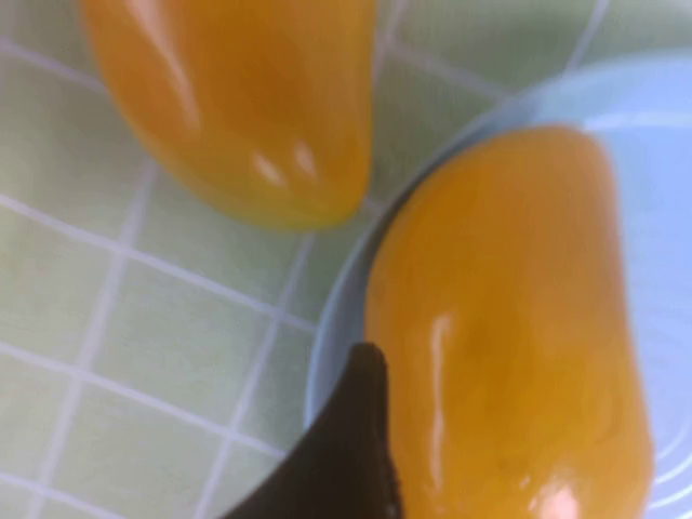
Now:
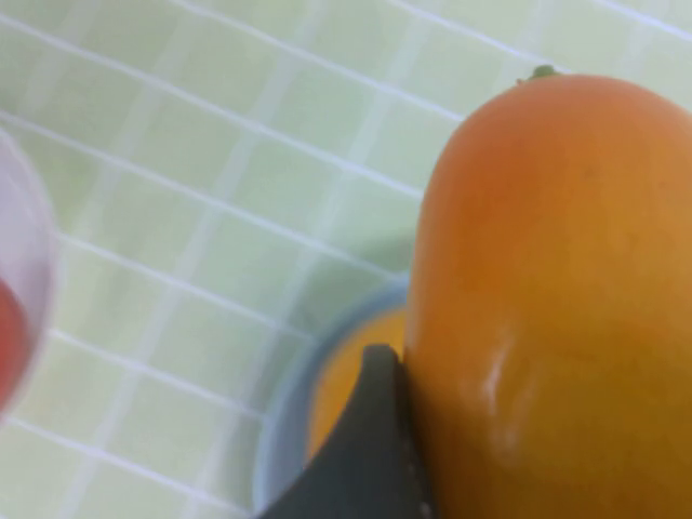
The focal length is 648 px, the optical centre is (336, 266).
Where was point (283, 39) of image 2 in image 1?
out of view
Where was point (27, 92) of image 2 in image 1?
out of view
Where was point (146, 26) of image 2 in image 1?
out of view
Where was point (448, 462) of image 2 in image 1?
moved
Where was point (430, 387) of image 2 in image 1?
moved
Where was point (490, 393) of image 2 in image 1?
moved
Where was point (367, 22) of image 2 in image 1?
out of view
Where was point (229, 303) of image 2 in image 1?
hidden
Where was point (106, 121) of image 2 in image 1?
out of view
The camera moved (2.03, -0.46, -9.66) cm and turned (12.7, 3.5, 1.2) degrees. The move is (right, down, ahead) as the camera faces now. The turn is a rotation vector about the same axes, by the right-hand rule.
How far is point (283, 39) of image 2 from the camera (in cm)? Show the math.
In image 1: out of view, so can't triangulate
Depth by eye ~ 29.6 cm
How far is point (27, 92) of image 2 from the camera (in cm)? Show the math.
In image 1: out of view, so can't triangulate
Depth by eye ~ 28.6 cm
